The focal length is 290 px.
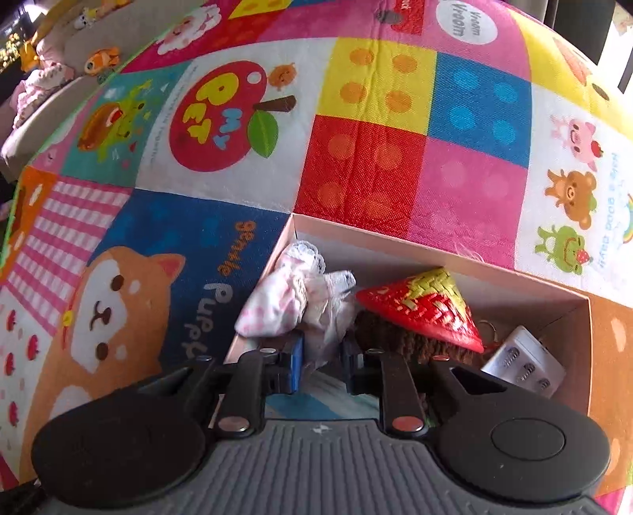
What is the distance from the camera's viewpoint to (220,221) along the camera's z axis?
0.249m

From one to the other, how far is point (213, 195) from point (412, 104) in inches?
7.89

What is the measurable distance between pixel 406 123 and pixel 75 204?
40.4 cm

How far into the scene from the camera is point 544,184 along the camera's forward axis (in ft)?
0.662

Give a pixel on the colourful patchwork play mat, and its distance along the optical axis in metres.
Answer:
[395,118], 0.224 metres

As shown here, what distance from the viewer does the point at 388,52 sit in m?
0.219

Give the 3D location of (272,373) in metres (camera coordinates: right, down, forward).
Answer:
(-0.015, 0.034, 0.092)

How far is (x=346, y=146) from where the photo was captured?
0.236 metres

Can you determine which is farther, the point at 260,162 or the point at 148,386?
the point at 260,162

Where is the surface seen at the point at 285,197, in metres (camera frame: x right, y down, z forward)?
(-0.030, -0.062, 0.251)

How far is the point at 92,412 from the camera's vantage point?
0.151 feet

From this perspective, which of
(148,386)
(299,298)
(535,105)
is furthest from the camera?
(535,105)

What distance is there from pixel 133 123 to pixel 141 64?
0.465 feet

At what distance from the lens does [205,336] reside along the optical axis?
0.201 m

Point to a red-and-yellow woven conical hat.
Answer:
(423, 307)

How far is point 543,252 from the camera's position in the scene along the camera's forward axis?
212 millimetres

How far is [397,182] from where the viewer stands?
232mm

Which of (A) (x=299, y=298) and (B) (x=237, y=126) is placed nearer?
(A) (x=299, y=298)

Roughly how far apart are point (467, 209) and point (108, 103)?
49.9 centimetres
